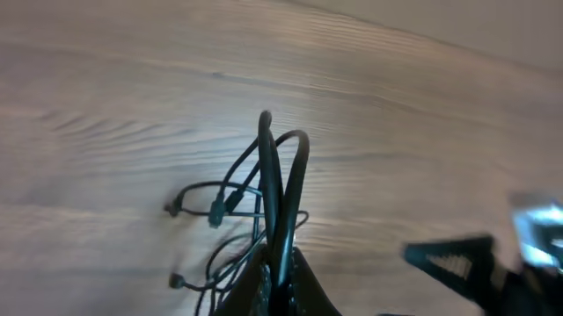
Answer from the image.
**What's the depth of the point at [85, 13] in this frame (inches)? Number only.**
15.6

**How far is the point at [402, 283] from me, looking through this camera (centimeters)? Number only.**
47.0

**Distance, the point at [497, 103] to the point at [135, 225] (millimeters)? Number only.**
743

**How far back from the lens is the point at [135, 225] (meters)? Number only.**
0.367

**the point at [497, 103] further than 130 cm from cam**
no

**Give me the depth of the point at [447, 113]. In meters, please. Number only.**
0.572

